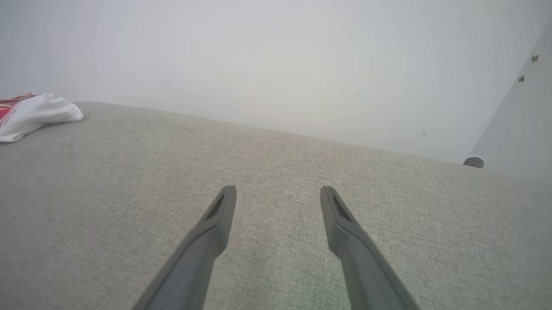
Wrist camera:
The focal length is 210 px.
Please identify which of the surface at (x=514, y=101) and the surface at (x=374, y=165) is nearest the camera.
=> surface at (x=374, y=165)
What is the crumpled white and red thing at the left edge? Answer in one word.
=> Cloth
Could you tell me how far apart the surface at (x=176, y=186) and the surface at (x=445, y=215) really are? (in m)
=> 0.257
If I'm looking through this camera, how far away is the pale wall at (x=276, y=55)? (in m)
=> 0.445
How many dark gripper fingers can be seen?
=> There are two gripper fingers.
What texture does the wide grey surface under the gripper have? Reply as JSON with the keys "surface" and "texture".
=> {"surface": "grey floor surface", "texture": "finely speckled"}
the surface at (x=456, y=253) vs the garment at (x=35, y=113), which is further away
=> garment at (x=35, y=113)
